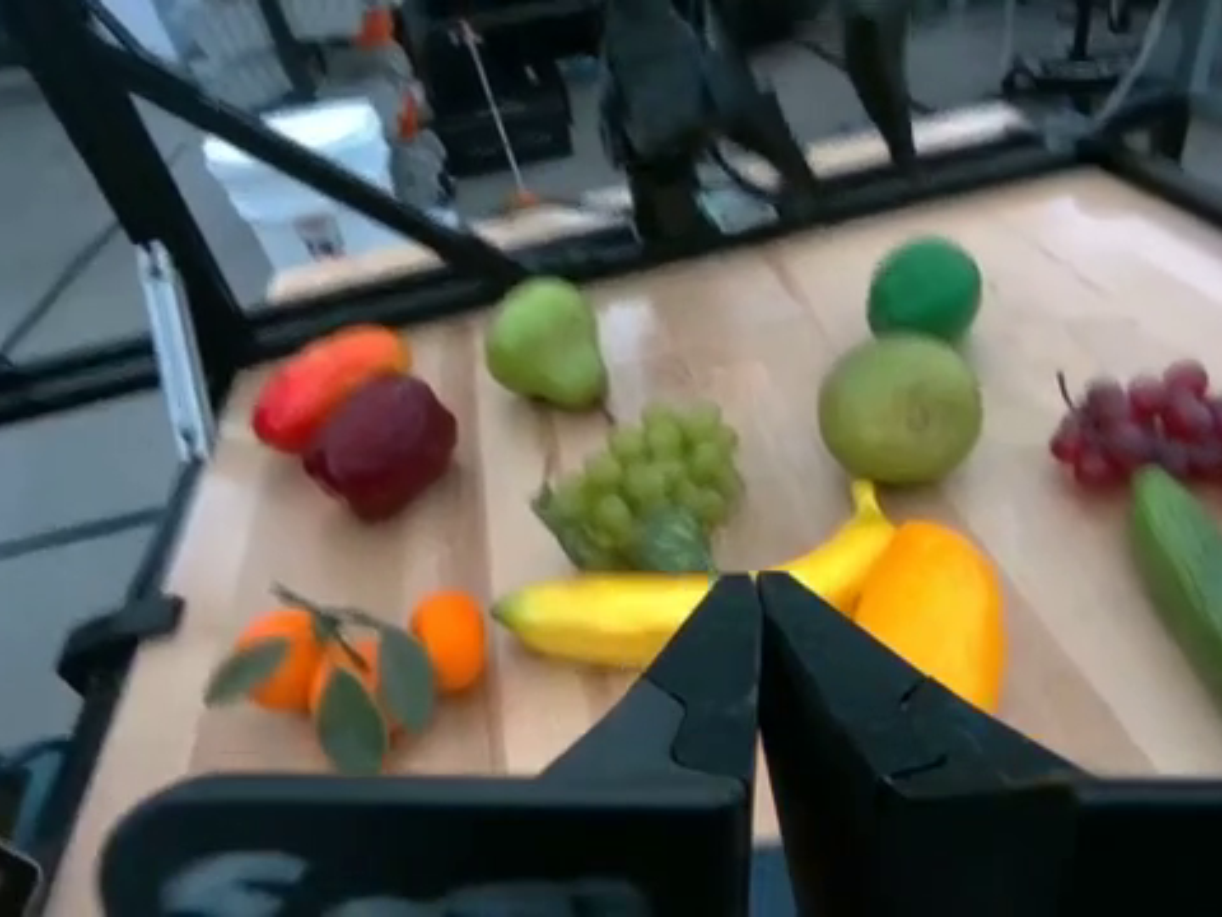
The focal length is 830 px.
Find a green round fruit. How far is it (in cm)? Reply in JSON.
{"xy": [902, 406], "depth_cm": 39.2}
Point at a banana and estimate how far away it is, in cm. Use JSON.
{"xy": [602, 620], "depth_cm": 35.2}
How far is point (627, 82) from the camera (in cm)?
56.4
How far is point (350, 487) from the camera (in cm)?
44.3
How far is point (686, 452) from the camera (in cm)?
41.7
